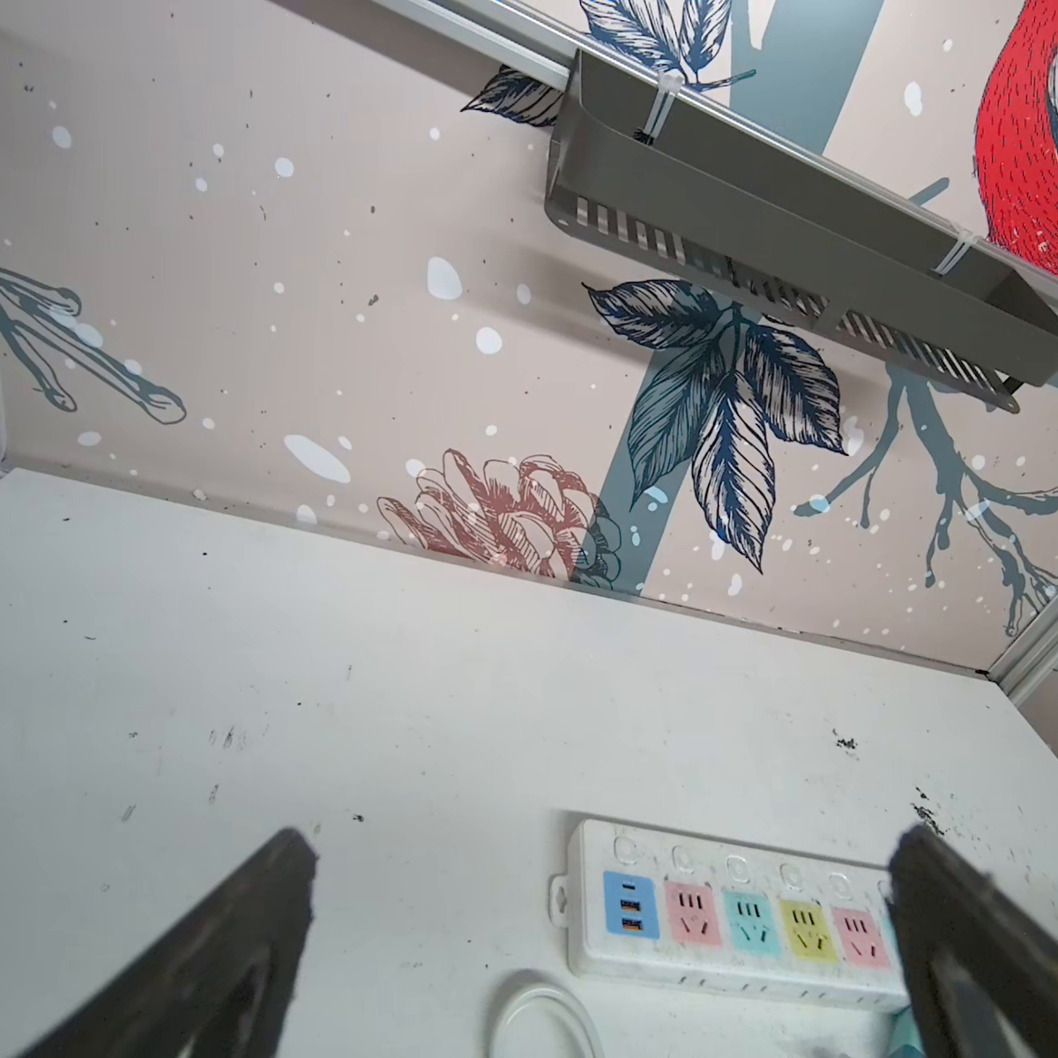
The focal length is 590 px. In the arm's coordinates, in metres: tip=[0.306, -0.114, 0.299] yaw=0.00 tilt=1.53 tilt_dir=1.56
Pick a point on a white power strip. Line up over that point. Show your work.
White power strip: pixel (675, 909)
Spot straight below the gripper: below the picture
Offset right in the picture ≈ 0.152 m
Offset up in the picture ≈ 0.153 m
Picture right, in the arm's axes = (cos(yaw), sin(yaw)) = (cos(0.00), sin(0.00)) = (1.000, 0.000)
Picture up, in the arm's axes = (-sin(yaw), cos(yaw)) = (0.000, 1.000)
Move = offset right · picture right + offset up · picture up = 0.152 · (1.000, 0.000) + 0.153 · (0.000, 1.000) = (0.152, 0.153) m
Target = tip + move = (0.306, -0.114) + (0.152, 0.153) = (0.458, 0.039) m
Length of the move = √(0.152² + 0.153²) = 0.216 m
Lined up before moving (within 0.02 m)? 0.216 ≥ 0.02, so no
